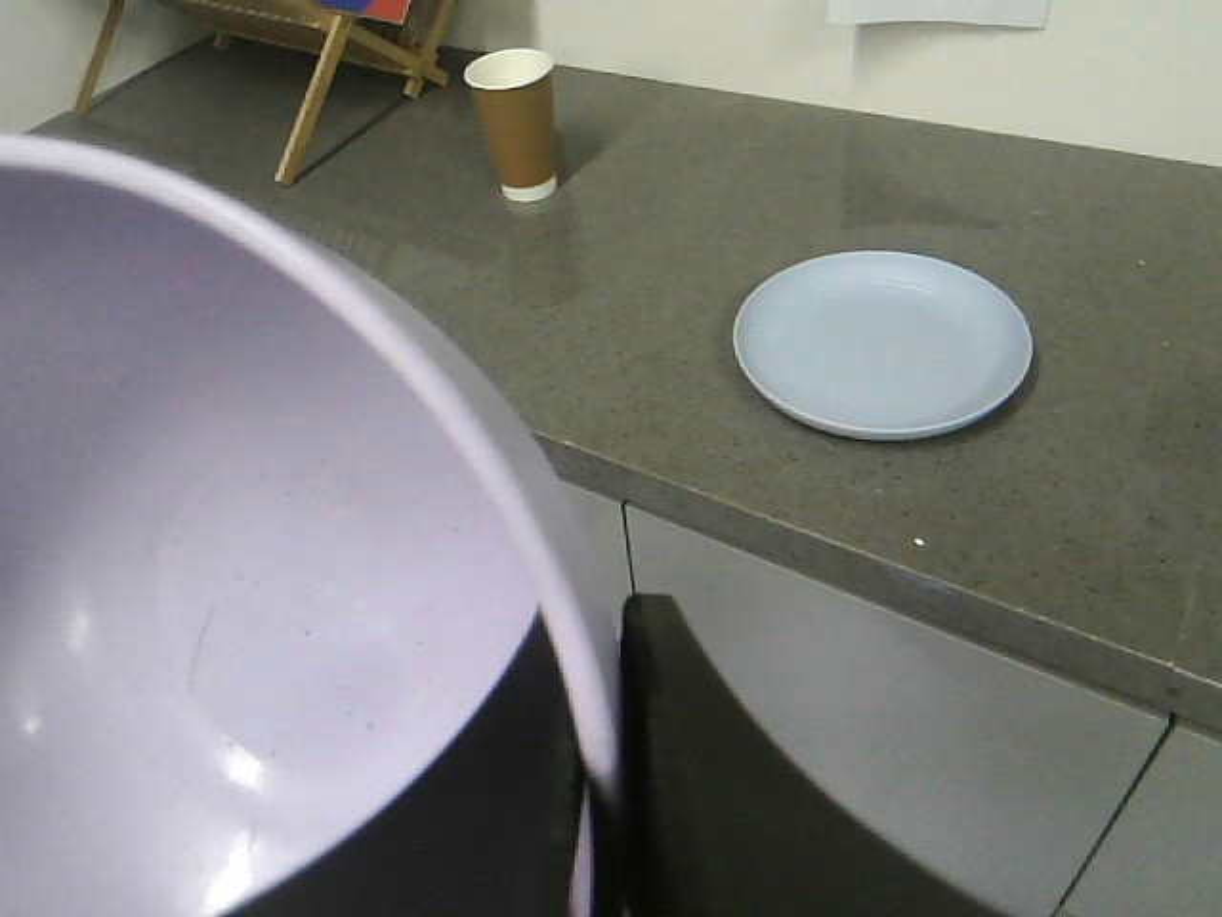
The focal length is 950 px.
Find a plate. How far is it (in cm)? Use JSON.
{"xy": [883, 344], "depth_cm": 76.3}
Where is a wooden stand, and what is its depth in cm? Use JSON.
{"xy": [317, 96], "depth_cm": 107.6}
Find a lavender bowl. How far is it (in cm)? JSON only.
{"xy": [228, 574], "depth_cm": 16.1}
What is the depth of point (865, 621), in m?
0.68
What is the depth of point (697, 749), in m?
0.08
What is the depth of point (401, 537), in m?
0.15
